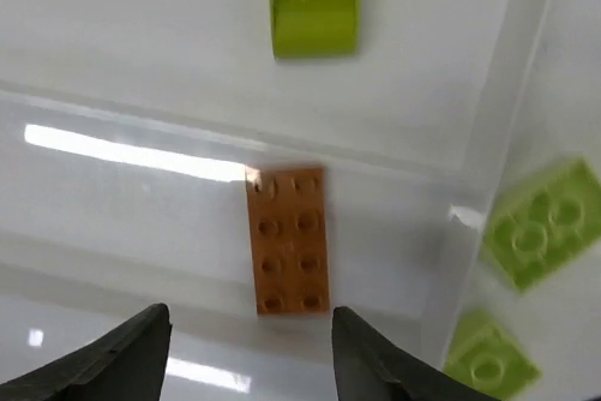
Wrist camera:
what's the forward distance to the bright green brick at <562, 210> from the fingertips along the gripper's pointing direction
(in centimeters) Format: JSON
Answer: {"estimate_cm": 4.7}
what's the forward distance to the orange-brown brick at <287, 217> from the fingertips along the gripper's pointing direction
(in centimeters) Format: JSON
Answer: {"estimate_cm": 5.6}
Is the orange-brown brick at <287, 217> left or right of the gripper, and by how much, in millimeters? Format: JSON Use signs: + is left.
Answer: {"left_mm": -14}
